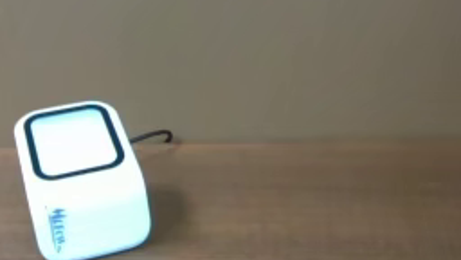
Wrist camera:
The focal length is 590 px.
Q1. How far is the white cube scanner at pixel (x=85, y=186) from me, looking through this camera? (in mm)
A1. 439 millimetres.

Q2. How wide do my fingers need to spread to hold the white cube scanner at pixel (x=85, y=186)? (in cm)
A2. 9 centimetres.

